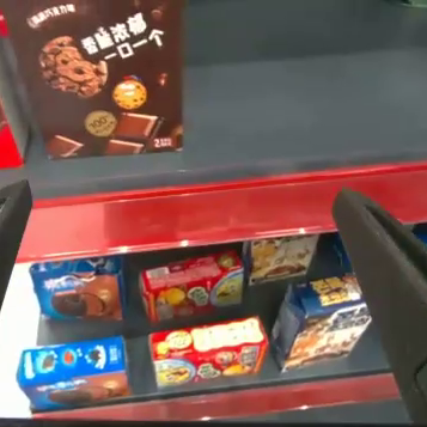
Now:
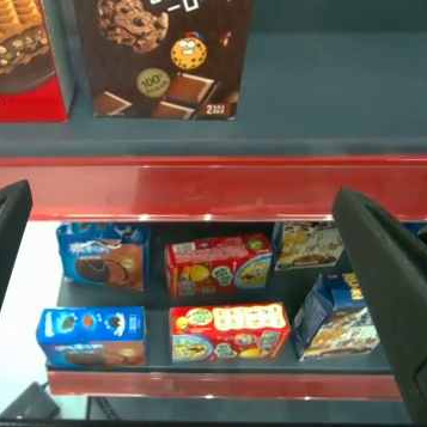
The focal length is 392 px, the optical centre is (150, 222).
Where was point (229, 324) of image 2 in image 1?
[208, 344]
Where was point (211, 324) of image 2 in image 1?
[191, 346]
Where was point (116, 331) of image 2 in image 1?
[97, 364]
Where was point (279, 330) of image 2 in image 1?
[257, 344]
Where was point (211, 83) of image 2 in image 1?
[154, 119]
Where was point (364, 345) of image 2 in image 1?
[340, 348]
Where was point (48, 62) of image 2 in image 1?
out of view
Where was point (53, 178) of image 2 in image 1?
hidden
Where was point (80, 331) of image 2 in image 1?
[61, 369]
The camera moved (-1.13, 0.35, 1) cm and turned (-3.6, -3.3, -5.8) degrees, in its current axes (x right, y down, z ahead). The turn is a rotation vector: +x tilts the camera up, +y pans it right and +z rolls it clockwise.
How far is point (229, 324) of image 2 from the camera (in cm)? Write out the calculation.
Match in image 1: (208, 344)
Lens distortion: small
Corrected for the turn = (208, 344) rotated by (3.6, 3.3, 5.8) degrees = (219, 325)
Parallax in x = 219 − 229 = -10 px
Pixels from centre = 219 − 150 = 69 px
Depth = (focal length × move right − pixels from centre × move ahead) ÷ parallax = (392 × (-1.13) − 69 × 1) ÷ (-10) = (-442.96 − 69) ÷ (-10) = -511.96 ÷ (-10) = 51.2 cm
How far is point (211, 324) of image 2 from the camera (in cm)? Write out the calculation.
Match in image 1: (191, 346)
Lens distortion: small
Corrected for the turn = (191, 346) rotated by (3.6, 3.3, 5.8) degrees = (202, 325)
Parallax in x = 202 − 211 = -9 px, too small to triangulate
Depth by eye ≈ 50.3 cm
